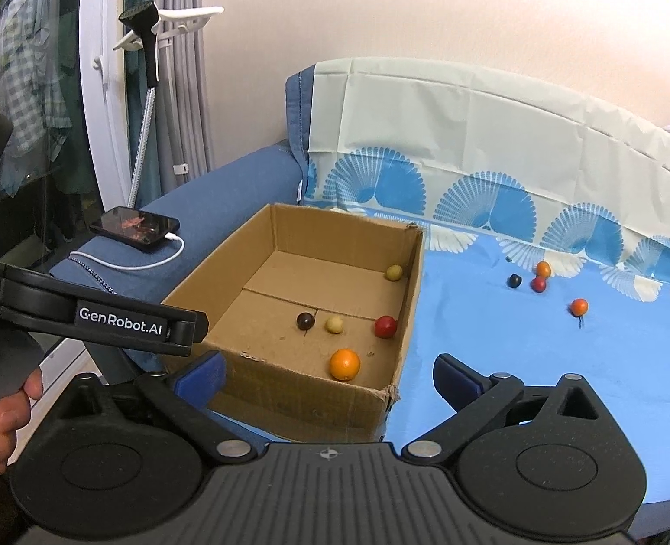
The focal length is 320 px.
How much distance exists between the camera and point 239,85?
3.151ft

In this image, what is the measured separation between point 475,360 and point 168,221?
0.51 meters

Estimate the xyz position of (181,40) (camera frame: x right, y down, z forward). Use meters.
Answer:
(-0.498, -0.764, 0.770)

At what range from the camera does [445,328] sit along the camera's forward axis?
20.03 inches

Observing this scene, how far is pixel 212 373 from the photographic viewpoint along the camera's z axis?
0.12 metres

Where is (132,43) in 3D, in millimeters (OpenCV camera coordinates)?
(-580, -666, 620)

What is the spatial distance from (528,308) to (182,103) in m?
1.14

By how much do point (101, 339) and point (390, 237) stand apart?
491mm

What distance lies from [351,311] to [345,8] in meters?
0.86

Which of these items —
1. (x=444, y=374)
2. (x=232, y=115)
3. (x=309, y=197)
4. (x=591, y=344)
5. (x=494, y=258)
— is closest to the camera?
(x=444, y=374)

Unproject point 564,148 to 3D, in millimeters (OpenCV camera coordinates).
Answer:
(569, -310, 614)

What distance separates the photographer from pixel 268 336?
0.45 metres

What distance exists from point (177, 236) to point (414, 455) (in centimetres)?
47.2

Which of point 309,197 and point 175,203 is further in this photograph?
point 309,197

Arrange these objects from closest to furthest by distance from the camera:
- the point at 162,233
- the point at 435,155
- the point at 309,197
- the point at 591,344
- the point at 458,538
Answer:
the point at 458,538 → the point at 162,233 → the point at 591,344 → the point at 435,155 → the point at 309,197

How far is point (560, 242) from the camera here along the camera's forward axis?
2.286 feet

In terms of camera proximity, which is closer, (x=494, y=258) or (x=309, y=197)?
(x=494, y=258)

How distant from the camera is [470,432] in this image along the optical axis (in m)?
0.06

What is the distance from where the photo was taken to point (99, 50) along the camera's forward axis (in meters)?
0.69

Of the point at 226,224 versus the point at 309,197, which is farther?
the point at 309,197

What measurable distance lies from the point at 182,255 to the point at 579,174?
88.8 centimetres

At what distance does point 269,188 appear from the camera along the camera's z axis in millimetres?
680

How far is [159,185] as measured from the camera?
2.945 feet
